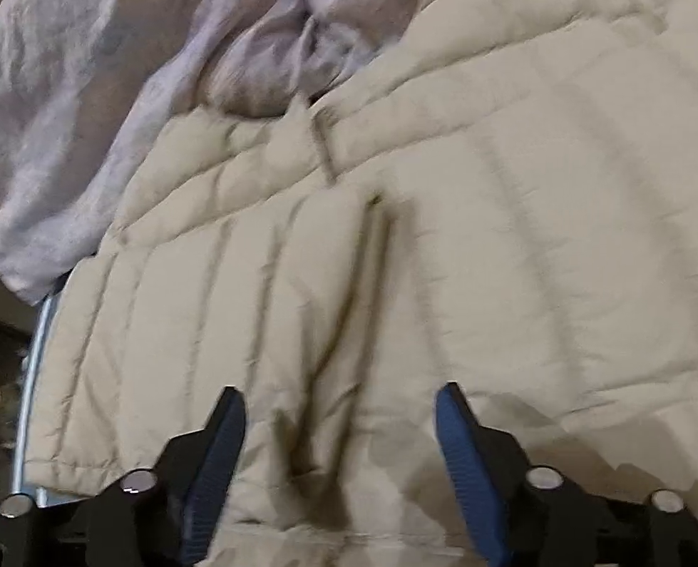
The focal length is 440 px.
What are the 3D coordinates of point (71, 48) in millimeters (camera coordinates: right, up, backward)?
(-219, 187, -259)

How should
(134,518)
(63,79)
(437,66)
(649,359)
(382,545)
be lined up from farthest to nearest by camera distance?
(63,79) > (437,66) > (382,545) > (649,359) > (134,518)

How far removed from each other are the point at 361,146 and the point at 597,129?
119 mm

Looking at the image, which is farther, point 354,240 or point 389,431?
point 354,240

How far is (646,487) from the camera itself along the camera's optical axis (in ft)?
0.326

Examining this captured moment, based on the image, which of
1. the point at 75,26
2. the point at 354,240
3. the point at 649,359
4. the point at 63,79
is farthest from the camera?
the point at 63,79

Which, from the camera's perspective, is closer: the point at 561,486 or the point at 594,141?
the point at 561,486

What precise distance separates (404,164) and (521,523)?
162 millimetres

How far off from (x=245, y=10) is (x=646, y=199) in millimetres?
273

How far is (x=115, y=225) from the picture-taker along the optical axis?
345 mm

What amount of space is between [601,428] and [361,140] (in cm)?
17.6

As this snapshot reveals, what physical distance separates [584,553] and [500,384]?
0.084 m

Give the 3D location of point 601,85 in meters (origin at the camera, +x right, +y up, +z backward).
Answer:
(0.108, 0.084, -0.150)

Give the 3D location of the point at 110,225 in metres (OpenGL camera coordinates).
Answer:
(-0.218, 0.054, -0.358)

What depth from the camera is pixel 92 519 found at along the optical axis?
6.2 cm

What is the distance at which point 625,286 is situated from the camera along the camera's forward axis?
12.2cm

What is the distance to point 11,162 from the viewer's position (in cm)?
37.2

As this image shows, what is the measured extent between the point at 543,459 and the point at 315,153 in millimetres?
184

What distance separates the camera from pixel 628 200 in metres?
0.127

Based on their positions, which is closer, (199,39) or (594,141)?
(594,141)

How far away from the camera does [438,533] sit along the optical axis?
0.430 feet

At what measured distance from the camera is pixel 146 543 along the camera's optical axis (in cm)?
6.2

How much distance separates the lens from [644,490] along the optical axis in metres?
0.099
